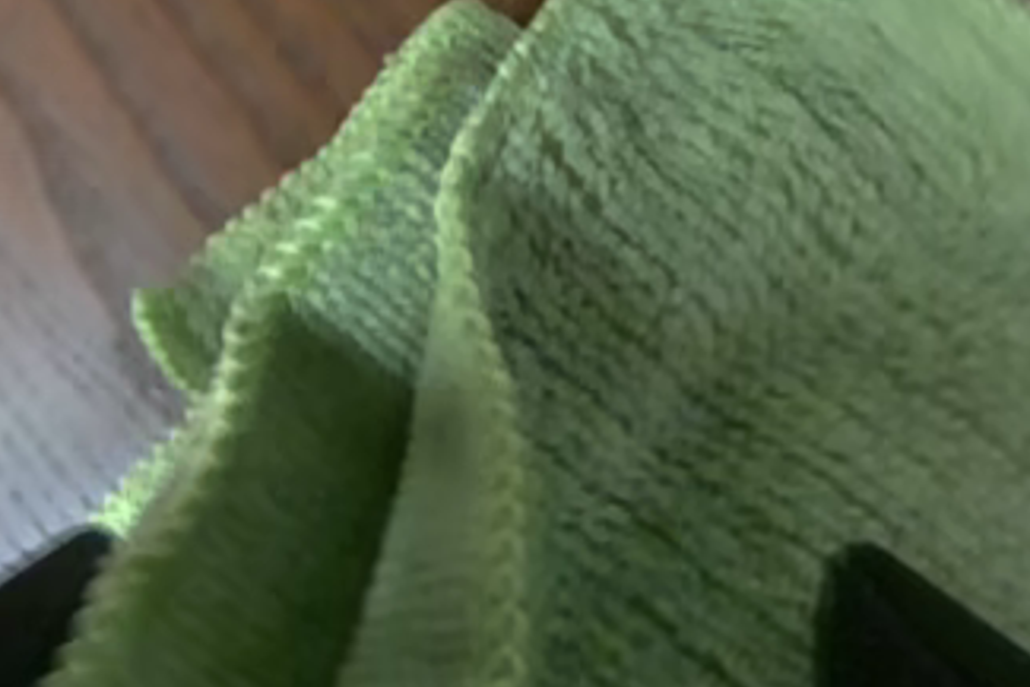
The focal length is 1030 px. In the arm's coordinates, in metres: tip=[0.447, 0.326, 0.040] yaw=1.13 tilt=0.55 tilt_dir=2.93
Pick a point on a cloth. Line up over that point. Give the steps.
Cloth: pixel (749, 277)
Where the gripper would land: (517, 534)
Offset right in the image ≈ 0.028 m
Offset up in the image ≈ 0.034 m
Image right, in the arm's axes = (cos(yaw), sin(yaw)) = (cos(1.13), sin(1.13)) = (0.427, 0.904)
Image up, in the arm's axes = (-sin(yaw), cos(yaw)) = (-0.904, 0.427)
Move = offset right · image right + offset up · image up = 0.028 · (0.427, 0.904) + 0.034 · (-0.904, 0.427) = (-0.019, 0.040) m
New position = tip + move = (0.447, 0.326) + (-0.019, 0.040) = (0.428, 0.366) m
Distance to move = √((-0.019)² + 0.040²) = 0.044 m
Lined up before the move (within 0.02 m)? 0.044 ≥ 0.02, so no
